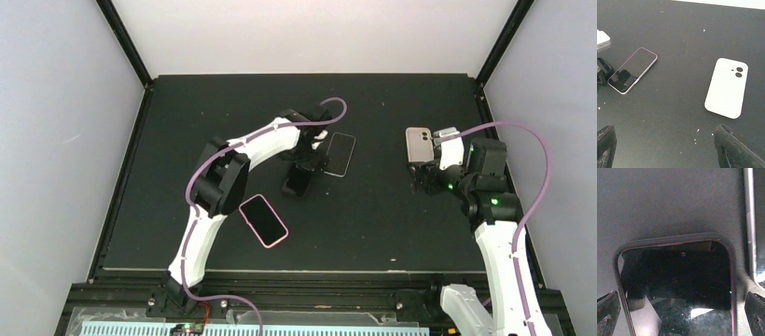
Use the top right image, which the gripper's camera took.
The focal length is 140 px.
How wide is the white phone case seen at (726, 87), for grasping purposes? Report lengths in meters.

0.079

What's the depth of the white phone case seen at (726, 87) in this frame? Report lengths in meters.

0.329

